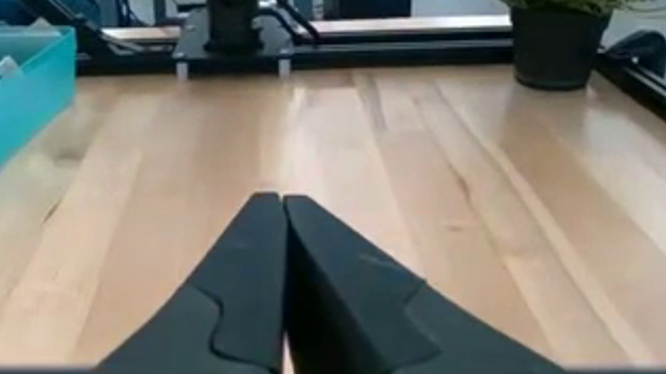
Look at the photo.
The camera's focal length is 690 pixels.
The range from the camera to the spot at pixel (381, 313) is 7.1 cm.
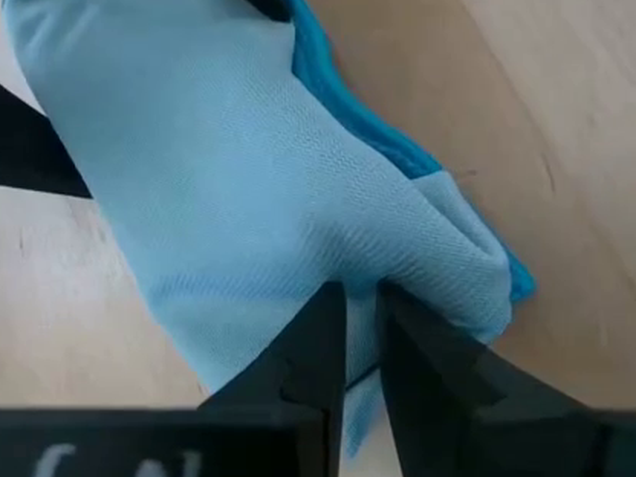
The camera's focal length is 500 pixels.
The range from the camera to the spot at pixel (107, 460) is 3.6 cm.
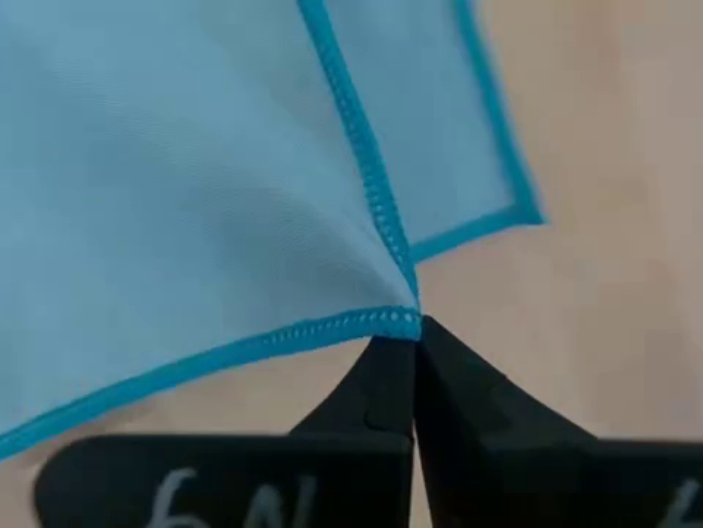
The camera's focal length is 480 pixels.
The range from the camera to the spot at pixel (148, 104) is 13.8 cm.
